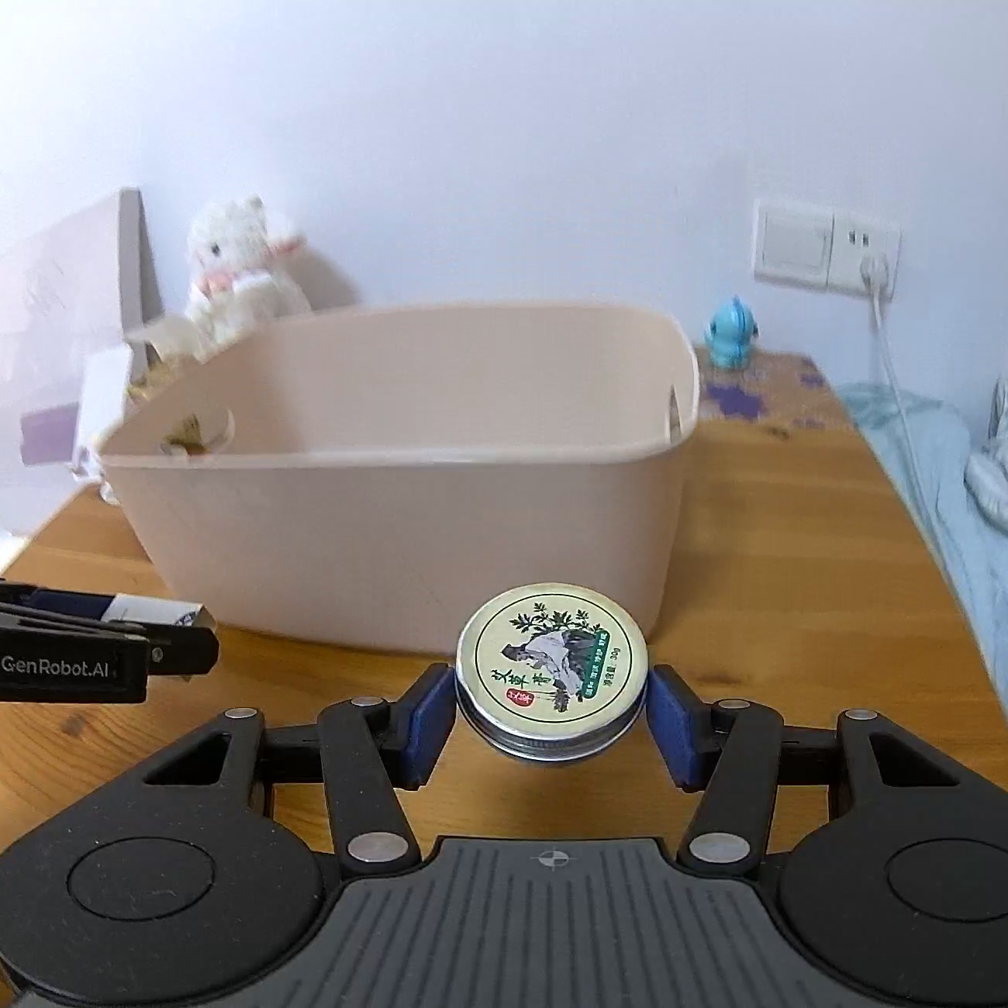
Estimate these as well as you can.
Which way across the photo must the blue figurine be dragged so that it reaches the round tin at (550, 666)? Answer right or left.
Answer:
left
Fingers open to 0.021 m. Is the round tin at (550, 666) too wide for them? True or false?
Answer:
true
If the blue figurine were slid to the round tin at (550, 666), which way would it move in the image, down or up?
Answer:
down
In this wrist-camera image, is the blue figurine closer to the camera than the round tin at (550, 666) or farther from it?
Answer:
farther
